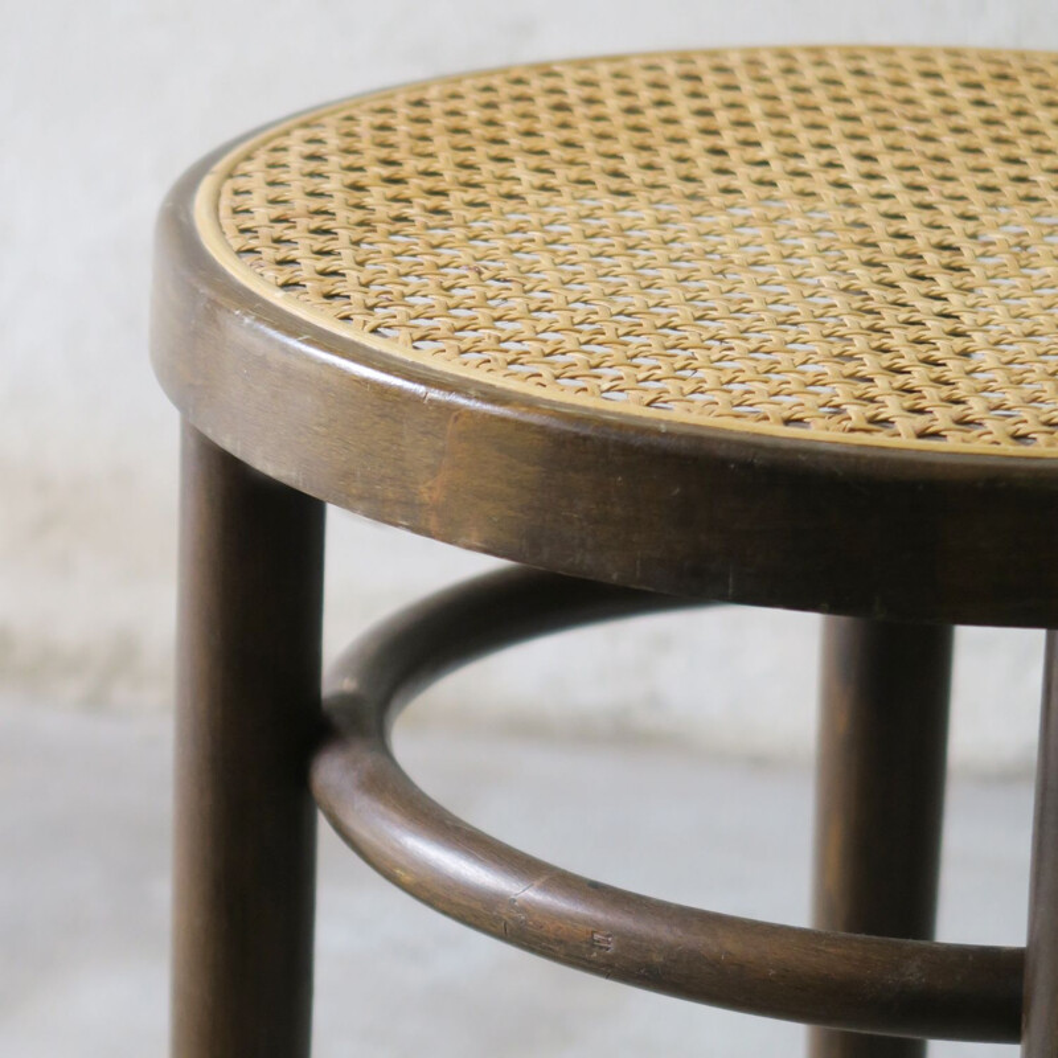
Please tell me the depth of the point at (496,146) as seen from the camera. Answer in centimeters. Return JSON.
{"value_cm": 81.5}
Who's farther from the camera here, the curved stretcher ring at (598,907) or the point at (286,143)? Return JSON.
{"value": "point at (286,143)"}
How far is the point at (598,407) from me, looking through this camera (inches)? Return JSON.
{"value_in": 23.6}
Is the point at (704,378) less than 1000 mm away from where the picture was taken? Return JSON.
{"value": true}
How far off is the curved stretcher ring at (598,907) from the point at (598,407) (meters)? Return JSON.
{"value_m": 0.140}
